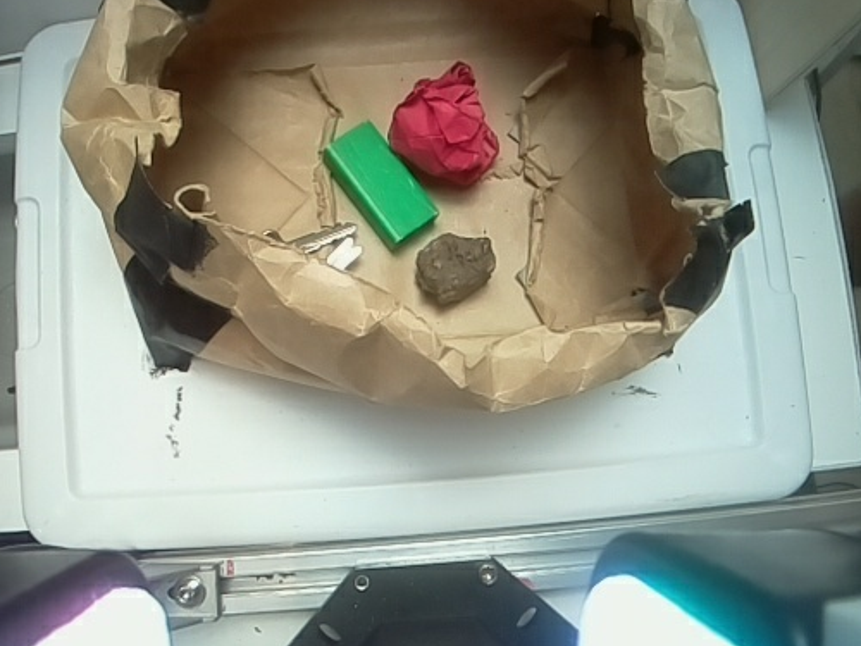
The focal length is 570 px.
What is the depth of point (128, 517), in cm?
28.1
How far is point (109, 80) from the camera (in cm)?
19.3
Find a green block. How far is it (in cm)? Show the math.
Position in the image: (360, 161)
Endpoints: (342, 136), (416, 232)
Apparent size = sqrt((416 - 342)^2 + (232 - 136)^2) = 121 px
Physical size: about 6.1 cm
Distance from the camera = focal length * physical size / apparent size = 570 * 6.1 / 121 = 28.7 cm
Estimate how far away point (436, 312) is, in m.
0.288
